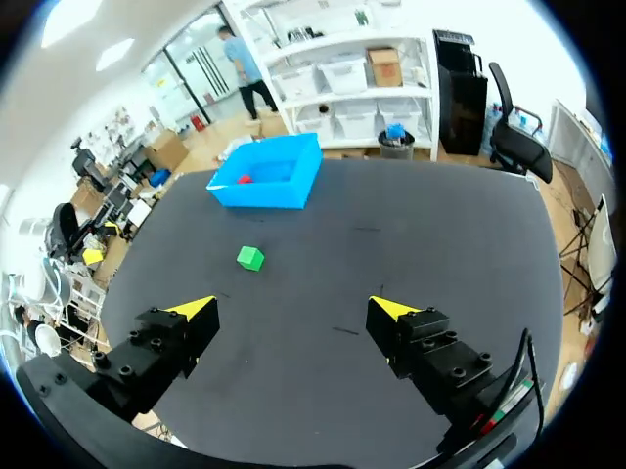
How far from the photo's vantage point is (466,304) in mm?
193

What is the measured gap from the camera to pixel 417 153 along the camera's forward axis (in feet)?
4.458

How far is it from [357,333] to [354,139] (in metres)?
1.498

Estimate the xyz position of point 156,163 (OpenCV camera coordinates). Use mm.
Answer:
(-2514, -1129, 2837)

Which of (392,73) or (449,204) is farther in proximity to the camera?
(392,73)

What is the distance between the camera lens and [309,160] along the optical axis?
39.0cm

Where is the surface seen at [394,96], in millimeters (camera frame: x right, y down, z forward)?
(714, -1014, 1230)

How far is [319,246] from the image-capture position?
1.077 ft

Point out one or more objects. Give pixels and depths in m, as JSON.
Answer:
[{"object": "green cube", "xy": [251, 258], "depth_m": 0.323}]

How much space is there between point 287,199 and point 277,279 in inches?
5.77

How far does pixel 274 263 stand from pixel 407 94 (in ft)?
4.259

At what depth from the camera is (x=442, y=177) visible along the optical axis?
0.320 m

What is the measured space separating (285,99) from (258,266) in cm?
150.3

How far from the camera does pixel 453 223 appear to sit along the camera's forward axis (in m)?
0.264

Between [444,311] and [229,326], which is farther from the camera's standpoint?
[229,326]

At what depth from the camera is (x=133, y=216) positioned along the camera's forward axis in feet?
6.555

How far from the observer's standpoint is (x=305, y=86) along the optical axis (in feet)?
3.788

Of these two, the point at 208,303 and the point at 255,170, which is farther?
the point at 255,170
